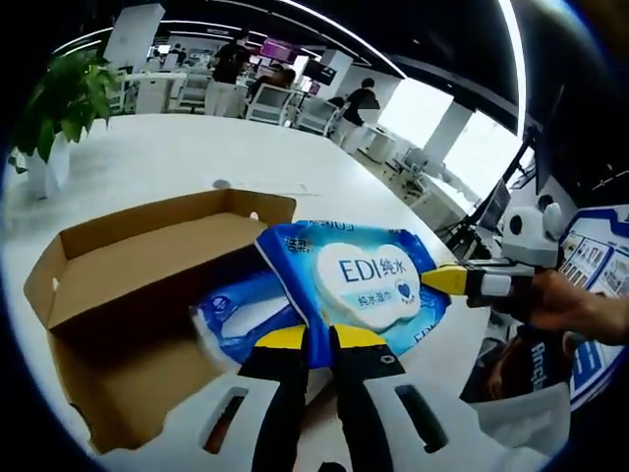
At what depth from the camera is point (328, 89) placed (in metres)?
5.221

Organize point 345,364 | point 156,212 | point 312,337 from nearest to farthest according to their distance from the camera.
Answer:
point 345,364 → point 312,337 → point 156,212

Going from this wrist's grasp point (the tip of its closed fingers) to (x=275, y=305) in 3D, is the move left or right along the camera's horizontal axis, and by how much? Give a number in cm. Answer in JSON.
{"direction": "left", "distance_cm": 4.3}

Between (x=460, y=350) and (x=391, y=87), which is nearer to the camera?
(x=460, y=350)

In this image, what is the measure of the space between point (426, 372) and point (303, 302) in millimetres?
299

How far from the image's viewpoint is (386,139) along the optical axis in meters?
4.146

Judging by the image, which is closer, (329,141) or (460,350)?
(460,350)

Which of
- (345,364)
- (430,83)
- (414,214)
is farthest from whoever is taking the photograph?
(430,83)

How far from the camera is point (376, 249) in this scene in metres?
0.169

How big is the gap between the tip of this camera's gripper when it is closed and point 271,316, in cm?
7.5

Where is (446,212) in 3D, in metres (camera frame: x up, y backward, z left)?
(0.267, -2.246, -1.550)

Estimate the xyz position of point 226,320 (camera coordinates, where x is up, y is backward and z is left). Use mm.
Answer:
(-76, -158, 85)

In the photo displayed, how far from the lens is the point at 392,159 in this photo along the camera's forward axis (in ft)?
14.274

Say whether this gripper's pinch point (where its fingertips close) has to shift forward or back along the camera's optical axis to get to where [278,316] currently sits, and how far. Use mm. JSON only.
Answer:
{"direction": "forward", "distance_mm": 58}

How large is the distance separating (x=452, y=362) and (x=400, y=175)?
442.1 cm

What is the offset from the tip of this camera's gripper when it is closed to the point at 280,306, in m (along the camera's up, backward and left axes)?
(-0.020, -0.069, 0.039)

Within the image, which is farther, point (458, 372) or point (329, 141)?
point (329, 141)

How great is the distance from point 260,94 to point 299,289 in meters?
2.623

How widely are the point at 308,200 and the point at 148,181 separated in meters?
0.370

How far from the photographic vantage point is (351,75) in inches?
203.77

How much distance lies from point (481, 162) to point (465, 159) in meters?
0.390

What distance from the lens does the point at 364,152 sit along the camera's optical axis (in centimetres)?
448.6

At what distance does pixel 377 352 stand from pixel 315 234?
86mm

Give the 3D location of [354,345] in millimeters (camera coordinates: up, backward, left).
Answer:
(-52, -86, -15)

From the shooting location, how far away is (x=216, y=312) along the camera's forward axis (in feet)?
0.522

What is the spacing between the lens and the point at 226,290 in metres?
0.181

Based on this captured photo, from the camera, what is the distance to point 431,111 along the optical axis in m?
3.921
